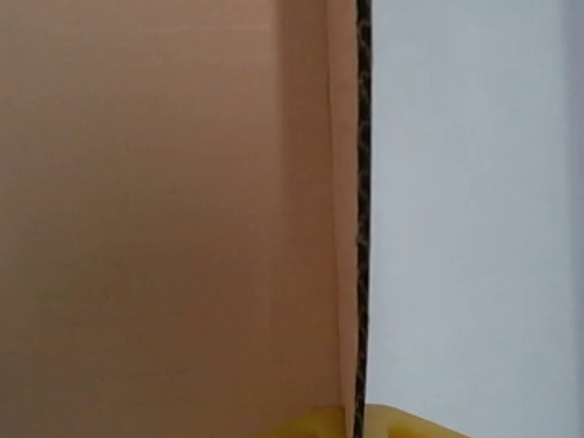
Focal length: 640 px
Checking: how far is pixel (393, 257) from my camera right now? 24.9 cm
From the camera, how far is pixel (444, 422)? 29.4 cm
Which has the lower depth value, pixel (566, 113) or pixel (401, 353)? pixel (401, 353)
Pixel (393, 257) to pixel (377, 344), how far? 3.4 cm
I'd like the distance from the camera to pixel (377, 344). 24.4 cm
Pixel (444, 422) from pixel (422, 339), distance? 4.9 cm
